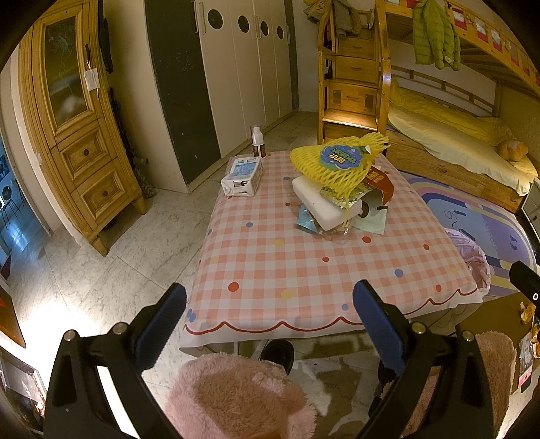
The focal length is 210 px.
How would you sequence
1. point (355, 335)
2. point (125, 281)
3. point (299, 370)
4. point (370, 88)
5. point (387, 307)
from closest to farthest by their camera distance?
point (387, 307) → point (299, 370) → point (355, 335) → point (125, 281) → point (370, 88)

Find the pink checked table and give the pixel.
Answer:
(304, 270)

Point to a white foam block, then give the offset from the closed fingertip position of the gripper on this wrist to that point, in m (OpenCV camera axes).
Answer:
(321, 206), offset (0.074, -0.066, 0.158)

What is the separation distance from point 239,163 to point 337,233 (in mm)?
272

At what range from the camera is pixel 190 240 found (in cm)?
95.2

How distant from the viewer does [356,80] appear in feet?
4.70

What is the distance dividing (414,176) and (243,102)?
142.8 centimetres

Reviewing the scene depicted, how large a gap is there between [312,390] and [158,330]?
1.991 ft

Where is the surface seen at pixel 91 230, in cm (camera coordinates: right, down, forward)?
(-91.3, 1.1, 78.2)

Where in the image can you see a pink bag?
(473, 257)

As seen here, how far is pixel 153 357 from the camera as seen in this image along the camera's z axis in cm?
6.5

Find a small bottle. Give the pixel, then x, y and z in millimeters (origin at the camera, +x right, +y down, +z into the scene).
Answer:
[257,140], at (-30, -230, 511)

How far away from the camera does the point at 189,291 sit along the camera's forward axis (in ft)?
2.48

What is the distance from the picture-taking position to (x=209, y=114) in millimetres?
1163

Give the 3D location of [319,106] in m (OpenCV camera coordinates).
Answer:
(0.351, -0.856, 1.246)

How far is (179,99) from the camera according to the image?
90.1 cm

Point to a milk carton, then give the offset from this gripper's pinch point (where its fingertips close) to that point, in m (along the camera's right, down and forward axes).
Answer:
[243, 177], offset (-0.051, -0.135, 0.270)

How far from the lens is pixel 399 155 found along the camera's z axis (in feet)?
3.92

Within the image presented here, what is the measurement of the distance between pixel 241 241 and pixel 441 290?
1.075 feet

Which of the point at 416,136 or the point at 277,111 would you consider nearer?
the point at 416,136

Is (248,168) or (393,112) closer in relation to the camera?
(248,168)

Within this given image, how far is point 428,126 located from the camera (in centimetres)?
102.1

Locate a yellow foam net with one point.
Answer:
(334,162)
